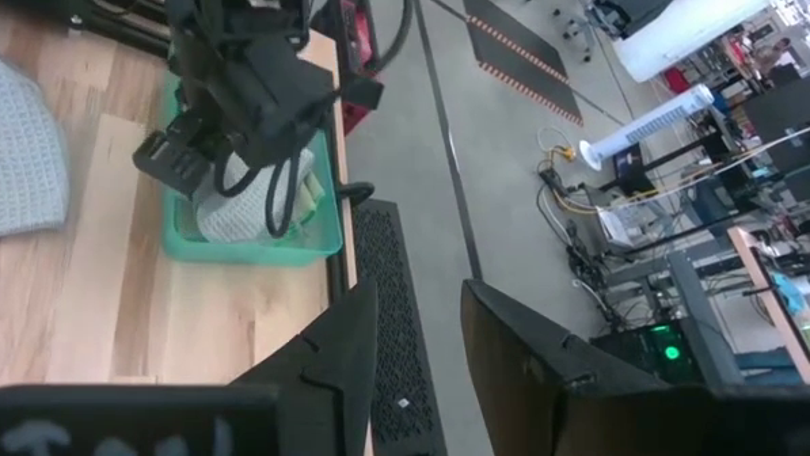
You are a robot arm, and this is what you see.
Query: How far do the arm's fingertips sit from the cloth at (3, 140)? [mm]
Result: Distance is 430 mm.
